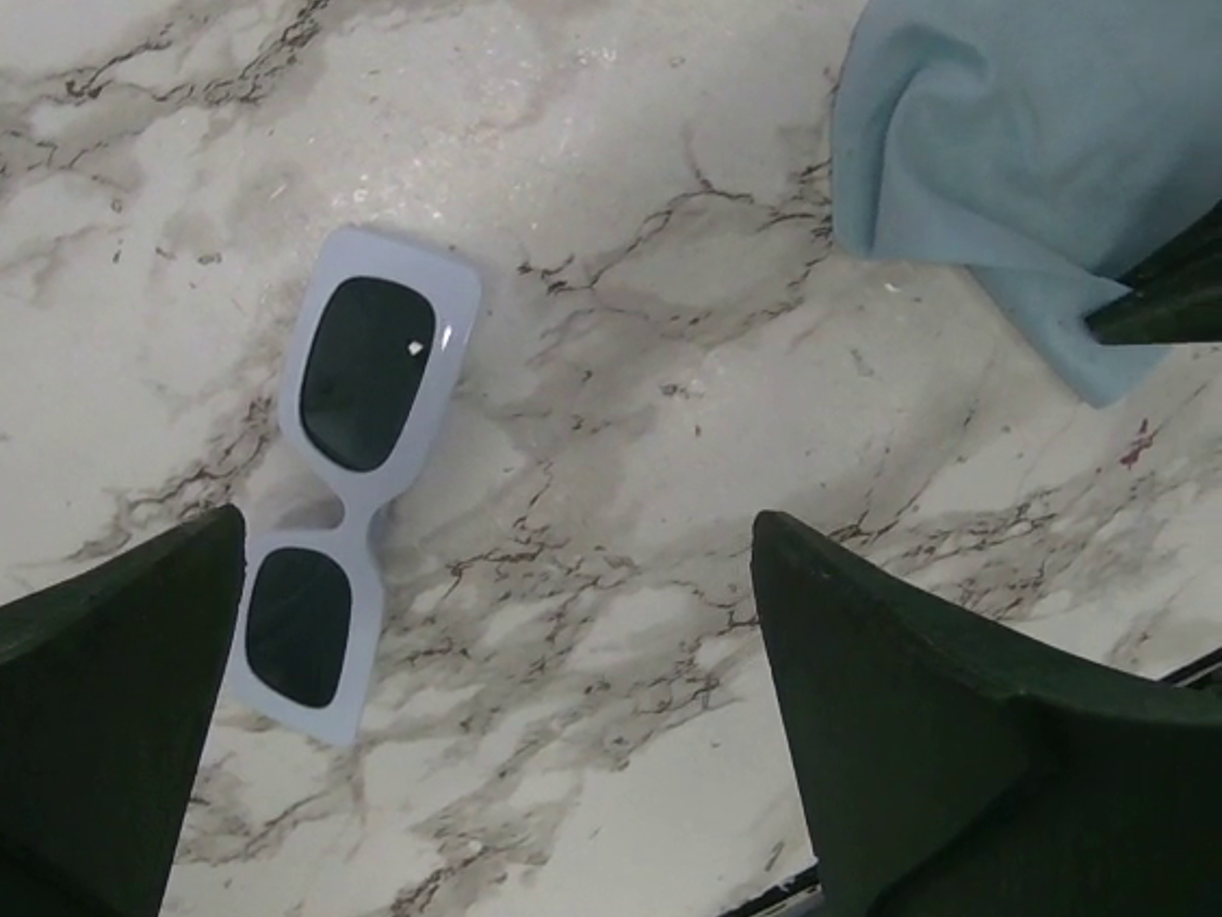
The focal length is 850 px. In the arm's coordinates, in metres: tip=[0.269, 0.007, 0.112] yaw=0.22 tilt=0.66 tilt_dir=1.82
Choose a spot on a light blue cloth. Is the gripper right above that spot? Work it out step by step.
Light blue cloth: pixel (1028, 126)
Where the gripper would land: (522, 417)
Gap right in the image ≈ 0.133 m
Gap up in the image ≈ 0.079 m
Image right, in the arm's axes = (cos(yaw), sin(yaw)) = (cos(0.22), sin(0.22)) = (0.976, 0.218)
Image up, in the arm's axes = (-sin(yaw), cos(yaw)) = (-0.218, 0.976)
Move = gap right × image right + gap up × image up = 0.133 × (0.976, 0.218) + 0.079 × (-0.218, 0.976) = (0.113, 0.106) m
New position = tip + move = (0.269, 0.007) + (0.113, 0.106) = (0.382, 0.113) m
Distance to move = √(0.113² + 0.106²) = 0.155 m
Lined up (within 0.02 m)? 0.155 ≥ 0.02, so no
